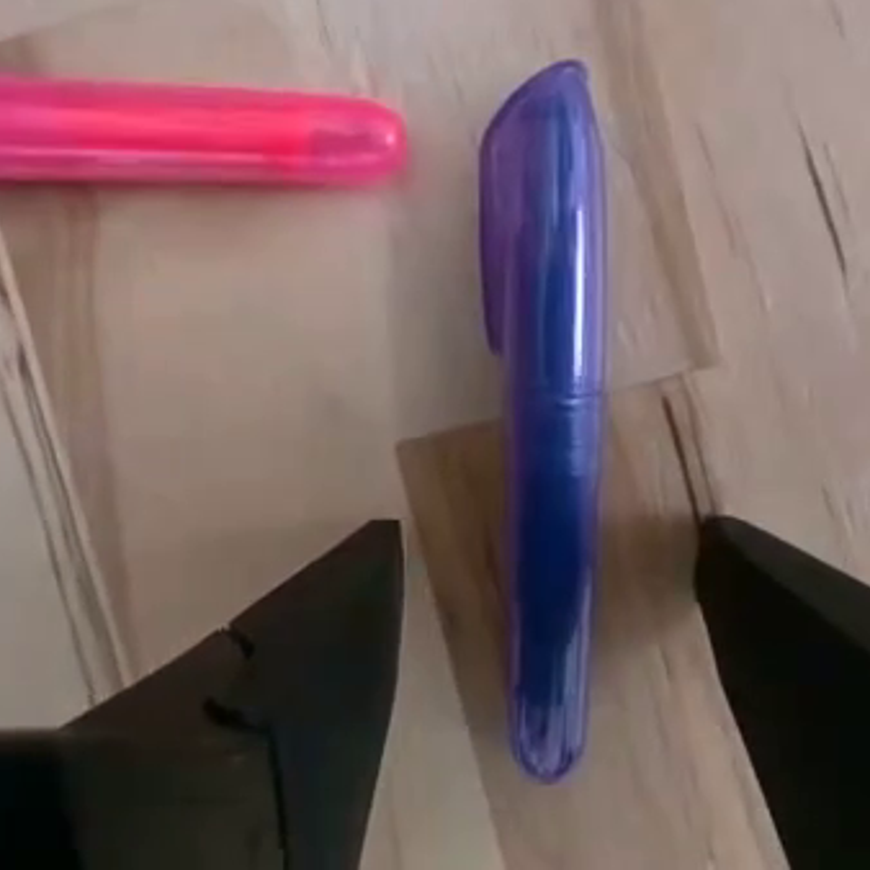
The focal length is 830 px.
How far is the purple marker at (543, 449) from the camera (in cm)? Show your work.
True span ≈ 8.2 cm
Endpoints: (543, 70), (543, 781)
Apparent span = 781 − 70 = 711 px
Distance = focal length × true span ÷ apparent span = 830 × 8.2 ÷ 711 = 9.6 cm
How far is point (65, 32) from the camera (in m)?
0.102
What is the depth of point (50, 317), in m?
0.106
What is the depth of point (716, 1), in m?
0.098
